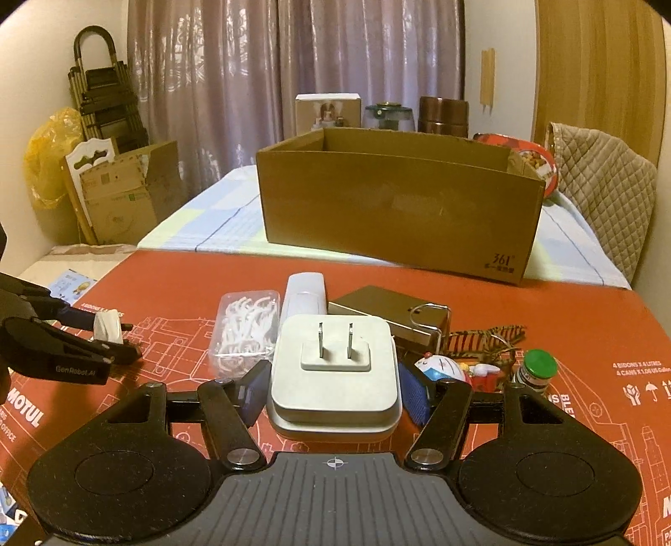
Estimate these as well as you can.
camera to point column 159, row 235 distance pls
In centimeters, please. 46.3 cm
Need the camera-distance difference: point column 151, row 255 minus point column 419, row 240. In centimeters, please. 7.7 cm
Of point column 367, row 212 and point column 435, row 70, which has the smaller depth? Point column 367, row 212
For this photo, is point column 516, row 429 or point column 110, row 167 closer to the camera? Point column 516, row 429
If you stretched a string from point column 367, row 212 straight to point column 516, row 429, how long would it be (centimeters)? 30.8 cm
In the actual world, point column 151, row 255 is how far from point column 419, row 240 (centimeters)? 38.2 cm
